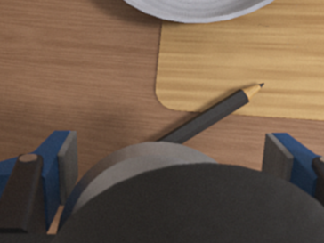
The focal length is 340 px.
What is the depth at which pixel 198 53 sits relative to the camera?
234 millimetres

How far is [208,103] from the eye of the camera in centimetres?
22.5

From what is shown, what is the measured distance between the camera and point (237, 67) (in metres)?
0.228

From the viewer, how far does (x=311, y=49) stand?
22.5 centimetres

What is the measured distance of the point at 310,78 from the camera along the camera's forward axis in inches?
8.72

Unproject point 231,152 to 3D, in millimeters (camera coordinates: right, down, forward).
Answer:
(44, 19, 219)

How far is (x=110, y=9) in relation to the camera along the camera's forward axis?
0.823ft

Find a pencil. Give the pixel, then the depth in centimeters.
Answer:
[211, 116], 21.3 centimeters

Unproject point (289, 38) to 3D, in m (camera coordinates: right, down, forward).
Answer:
(0.086, -0.056, 0.229)

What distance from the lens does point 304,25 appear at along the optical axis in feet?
0.753

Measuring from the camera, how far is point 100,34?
247 mm
